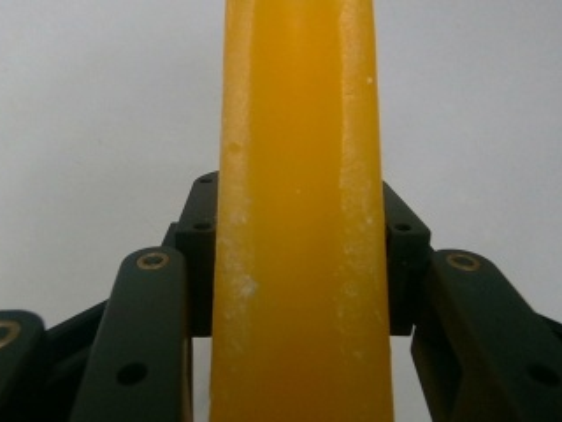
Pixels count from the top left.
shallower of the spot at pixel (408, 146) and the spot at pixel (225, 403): the spot at pixel (225, 403)
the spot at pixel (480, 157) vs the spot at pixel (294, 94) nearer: the spot at pixel (294, 94)
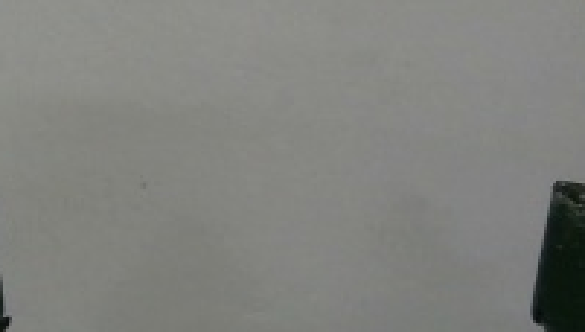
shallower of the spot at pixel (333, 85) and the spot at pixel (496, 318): the spot at pixel (496, 318)
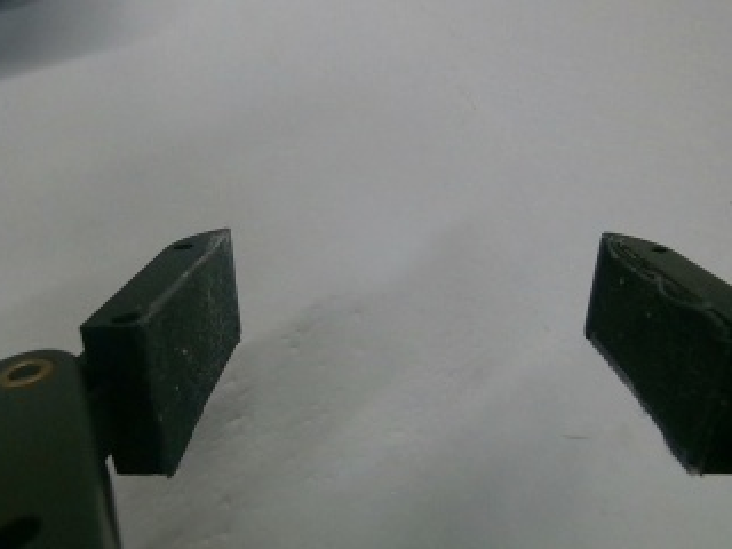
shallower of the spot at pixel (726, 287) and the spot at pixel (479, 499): the spot at pixel (726, 287)
